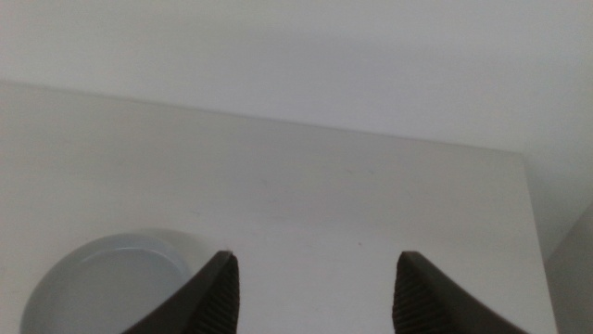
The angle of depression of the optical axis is 47°.
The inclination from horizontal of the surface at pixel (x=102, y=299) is 2°.
